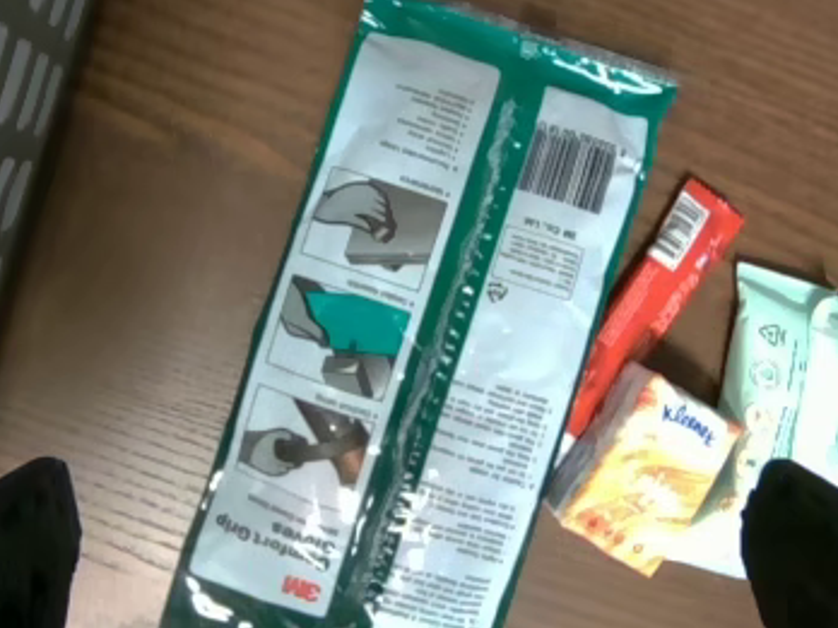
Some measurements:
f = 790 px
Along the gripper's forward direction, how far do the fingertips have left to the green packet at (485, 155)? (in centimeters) 23.5
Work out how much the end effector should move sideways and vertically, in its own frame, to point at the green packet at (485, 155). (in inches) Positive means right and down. (+1.3, +1.8)
